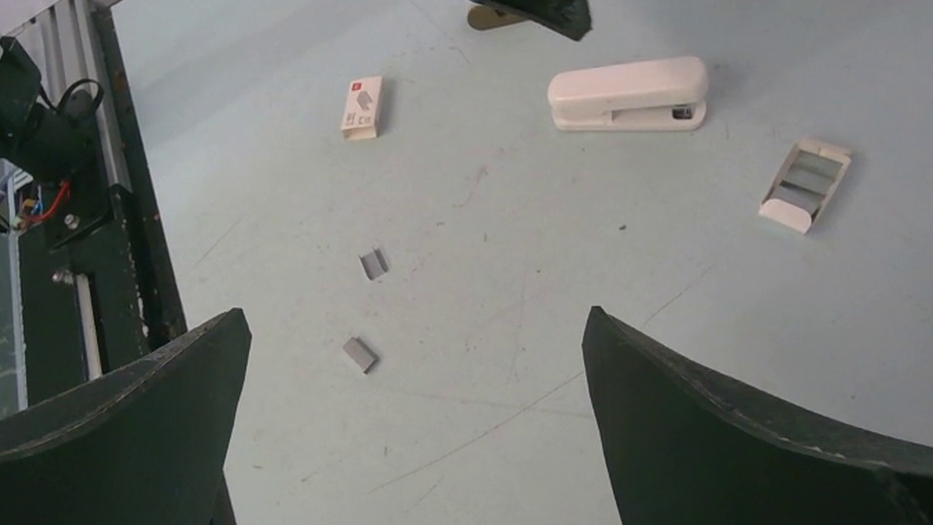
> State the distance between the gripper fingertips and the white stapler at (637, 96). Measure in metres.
About 0.319 m.
